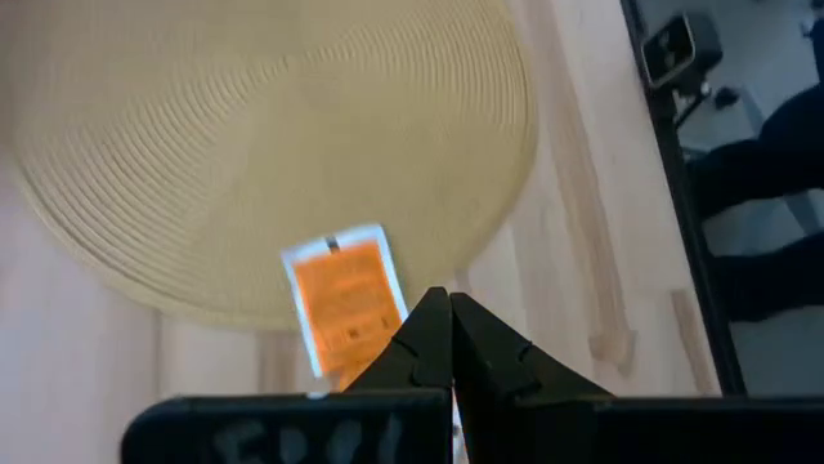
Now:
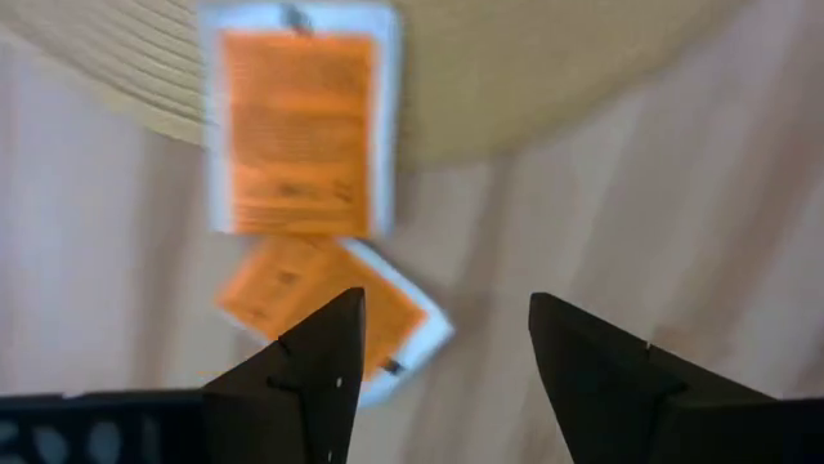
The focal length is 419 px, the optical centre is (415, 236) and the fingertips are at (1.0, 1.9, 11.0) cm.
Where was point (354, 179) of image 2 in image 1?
[388, 313]
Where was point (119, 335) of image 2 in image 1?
out of view
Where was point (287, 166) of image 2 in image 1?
[347, 320]
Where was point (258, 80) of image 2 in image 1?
[319, 281]
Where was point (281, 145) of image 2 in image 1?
[340, 309]
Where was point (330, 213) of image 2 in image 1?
[380, 337]
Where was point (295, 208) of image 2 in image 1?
[359, 341]
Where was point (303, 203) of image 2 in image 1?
[362, 337]
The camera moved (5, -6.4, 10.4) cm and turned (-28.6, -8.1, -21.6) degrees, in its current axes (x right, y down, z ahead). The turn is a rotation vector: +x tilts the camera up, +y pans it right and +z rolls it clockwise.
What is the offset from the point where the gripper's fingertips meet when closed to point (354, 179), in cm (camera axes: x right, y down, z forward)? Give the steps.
In image 1: (388, 313)
Lens distortion: small
Without the rotation = (388, 313) rotated by (28.6, 8.1, 21.6) degrees = (461, 99)
Shift in x = 461 - 354 = 107 px
Pixels from centre = 461 - 415 = 46 px
Depth = (focal length · move right - pixels from centre · move ahead) / shift = (419 · 5 - 46 · 10.4) / 107 = (2095 - 478.4) / 107 = 1616.6 / 107 = 15.1 cm
Right of the camera = (x - centre x) · depth / focal length = (354 - 415) · 15.1 / 419 = -2.2 cm
Down from the camera = (y - centre y) · depth / focal length = (179 - 236) · 15.1 / 419 = -2.1 cm
Offset = (right, down, depth) - fingertips = (-2.2, -2.1, 15.1) - (1.0, 1.9, 11.0) = (-3.2, -4.0, 4.1) cm
Between the fingers? no
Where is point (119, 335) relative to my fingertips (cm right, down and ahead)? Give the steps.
In image 1: out of view, so can't triangulate
Depth by eye ≈ 18.5 cm
Right of the camera ≈ -13.3 cm
Down from the camera ≈ 4.5 cm
Offset = (right, down, depth) - fingertips = (-13.3, 4.5, 18.5) - (1.0, 1.9, 11.0) = (-14.3, 2.6, 7.5) cm
Between the fingers? no
